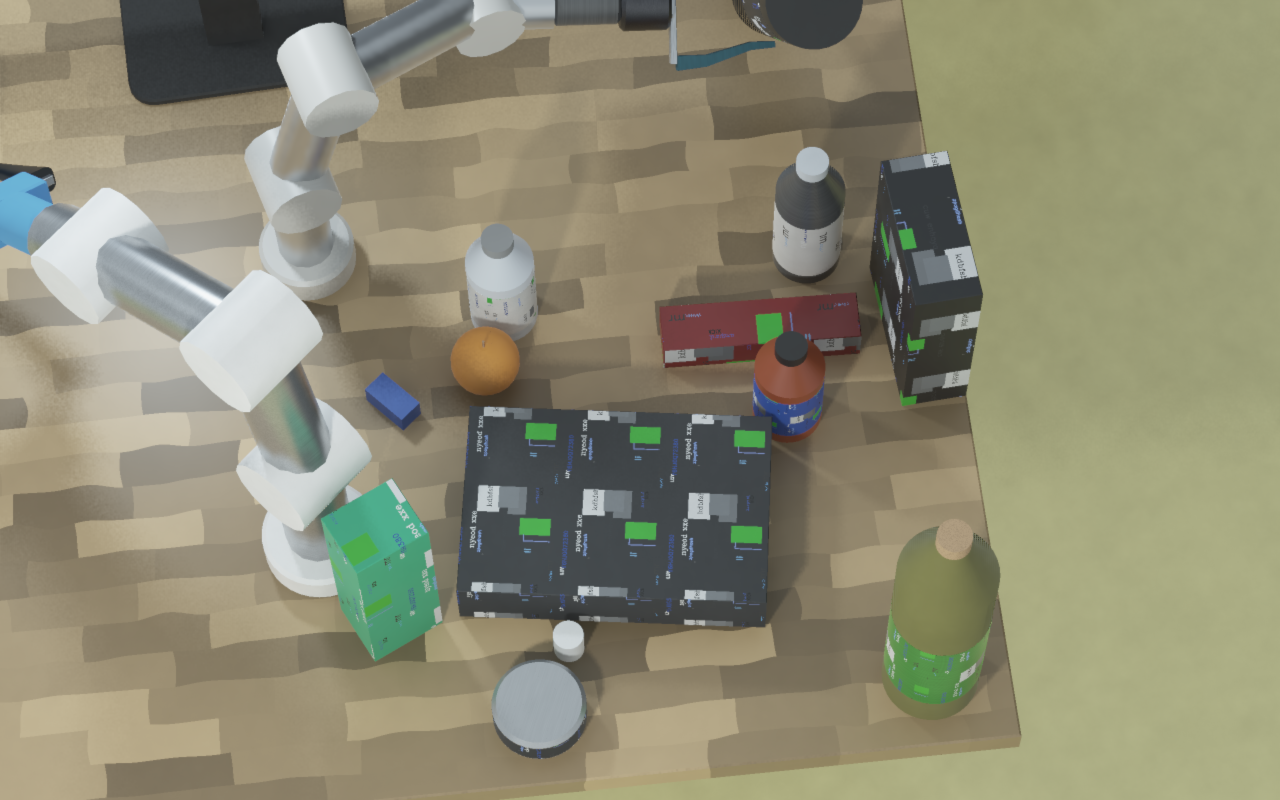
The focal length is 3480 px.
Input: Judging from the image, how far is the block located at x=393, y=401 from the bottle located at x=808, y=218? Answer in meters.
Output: 0.42 m
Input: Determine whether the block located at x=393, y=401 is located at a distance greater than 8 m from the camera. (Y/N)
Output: N
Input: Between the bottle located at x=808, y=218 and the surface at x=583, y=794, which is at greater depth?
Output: the surface at x=583, y=794
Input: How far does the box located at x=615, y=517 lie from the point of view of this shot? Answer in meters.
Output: 3.15 m
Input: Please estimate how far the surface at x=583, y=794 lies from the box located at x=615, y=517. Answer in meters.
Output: 1.00 m
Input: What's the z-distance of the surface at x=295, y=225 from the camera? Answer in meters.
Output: 3.20 m
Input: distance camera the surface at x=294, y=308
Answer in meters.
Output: 2.86 m
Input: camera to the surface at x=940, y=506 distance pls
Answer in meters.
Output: 3.22 m
